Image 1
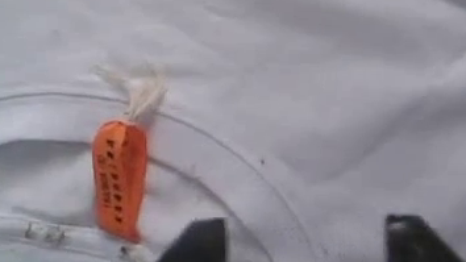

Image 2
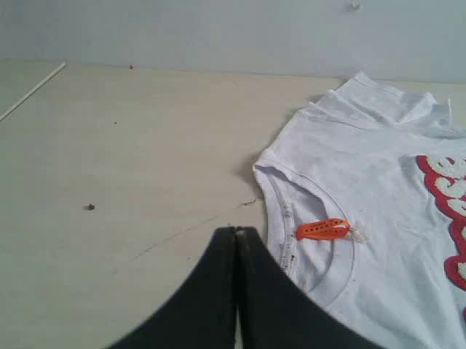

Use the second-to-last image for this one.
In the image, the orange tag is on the left.
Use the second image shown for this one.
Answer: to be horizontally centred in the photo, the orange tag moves left.
